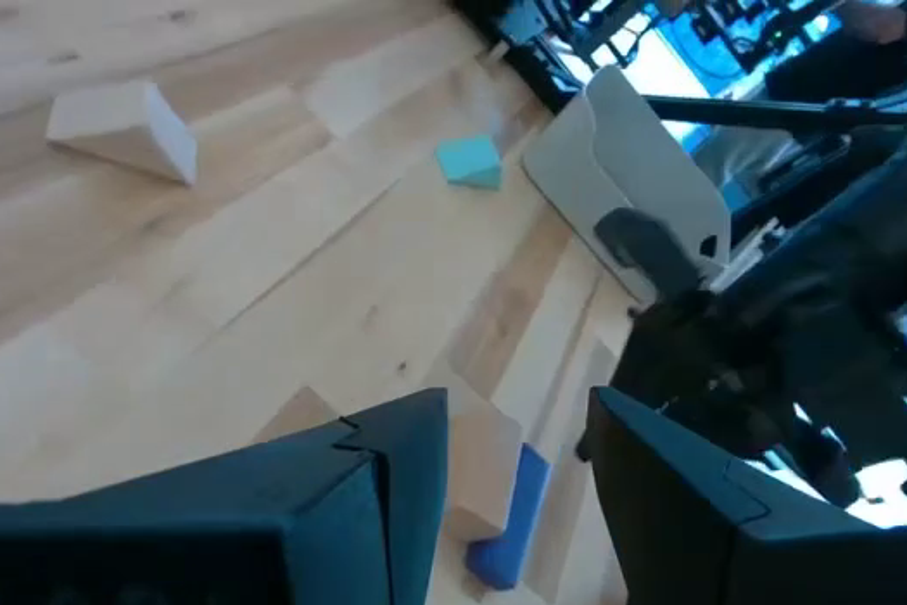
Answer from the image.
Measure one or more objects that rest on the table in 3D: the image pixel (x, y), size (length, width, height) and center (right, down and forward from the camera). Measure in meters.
1. wooden block: [130, 123]; [0.057, 0.028, 0.027]; [-0.140, -0.076, 0.249] m
2. blue block: [498, 562]; [0.076, 0.025, 0.016]; [0.030, 0.112, 0.292] m

